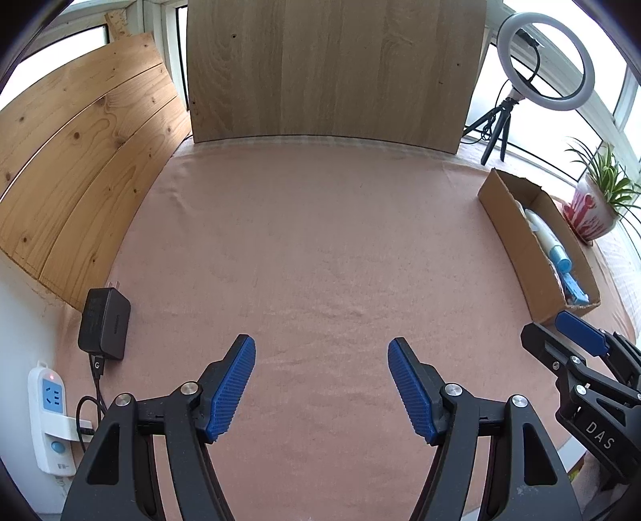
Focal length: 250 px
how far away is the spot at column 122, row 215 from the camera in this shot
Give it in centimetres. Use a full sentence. The spot at column 122, row 215 lies at roughly 25.1 centimetres from the camera.
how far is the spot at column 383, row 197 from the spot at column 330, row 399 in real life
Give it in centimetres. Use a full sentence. From the spot at column 330, row 399 to the spot at column 383, row 197 it is 26.6 centimetres.
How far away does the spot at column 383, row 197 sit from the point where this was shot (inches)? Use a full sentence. Relative to the camera, the spot at column 383, row 197 sits at a depth of 12.8 inches.
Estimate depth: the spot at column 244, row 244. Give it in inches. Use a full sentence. The camera sees the spot at column 244, row 244 at a depth of 10.3 inches.
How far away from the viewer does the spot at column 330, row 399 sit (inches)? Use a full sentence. The camera is separated from the spot at column 330, row 399 by 7.3 inches.
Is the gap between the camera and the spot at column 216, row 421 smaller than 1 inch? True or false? false
